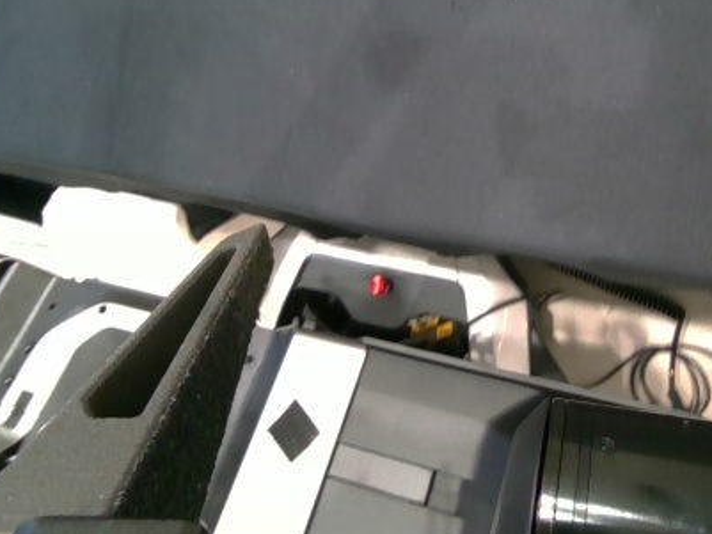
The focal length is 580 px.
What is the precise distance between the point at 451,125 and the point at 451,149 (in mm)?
13

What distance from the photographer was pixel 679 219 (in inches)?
9.74

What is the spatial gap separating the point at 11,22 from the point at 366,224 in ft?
0.98

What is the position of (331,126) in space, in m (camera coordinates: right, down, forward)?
(-0.013, -0.078, 0.325)

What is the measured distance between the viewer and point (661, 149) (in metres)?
0.25

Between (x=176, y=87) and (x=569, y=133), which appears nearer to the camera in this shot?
(x=569, y=133)

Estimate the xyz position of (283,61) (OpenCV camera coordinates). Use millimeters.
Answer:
(-40, -118, 338)

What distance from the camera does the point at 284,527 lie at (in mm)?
328

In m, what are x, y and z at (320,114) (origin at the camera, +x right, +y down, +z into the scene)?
(-0.019, -0.085, 0.328)

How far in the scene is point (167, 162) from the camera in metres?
0.37

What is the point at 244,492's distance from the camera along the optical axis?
34.4 cm

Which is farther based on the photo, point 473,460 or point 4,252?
point 4,252

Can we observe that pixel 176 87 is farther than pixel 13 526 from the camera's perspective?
Yes

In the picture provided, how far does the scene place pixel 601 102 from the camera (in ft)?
0.86

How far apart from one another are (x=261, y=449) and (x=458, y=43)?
0.26m

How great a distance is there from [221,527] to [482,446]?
15.5 cm

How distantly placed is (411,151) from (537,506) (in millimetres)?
190

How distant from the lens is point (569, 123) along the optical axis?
27.0cm

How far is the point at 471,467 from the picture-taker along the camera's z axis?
1.012 ft

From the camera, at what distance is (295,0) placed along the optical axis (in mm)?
335

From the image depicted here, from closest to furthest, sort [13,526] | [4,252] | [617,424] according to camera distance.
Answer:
1. [13,526]
2. [617,424]
3. [4,252]

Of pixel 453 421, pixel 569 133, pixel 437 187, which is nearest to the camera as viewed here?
pixel 569 133

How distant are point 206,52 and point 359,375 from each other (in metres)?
0.21
